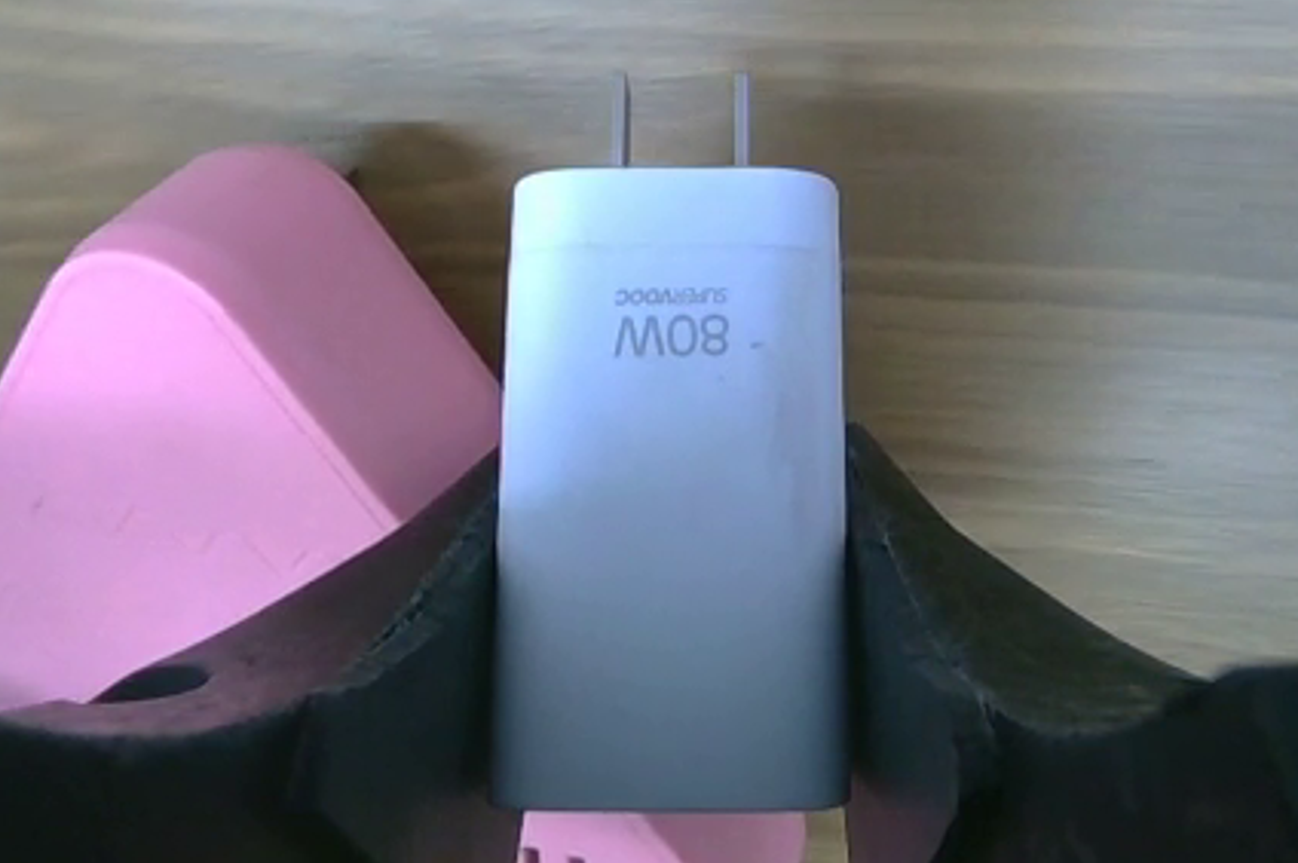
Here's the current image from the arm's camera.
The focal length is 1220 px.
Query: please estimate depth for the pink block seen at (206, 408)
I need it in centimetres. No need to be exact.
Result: ~13cm
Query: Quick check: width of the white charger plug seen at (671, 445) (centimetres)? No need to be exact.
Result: ~3cm
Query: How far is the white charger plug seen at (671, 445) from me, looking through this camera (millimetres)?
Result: ~103mm
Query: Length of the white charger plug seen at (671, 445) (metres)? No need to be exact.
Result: ~0.05m
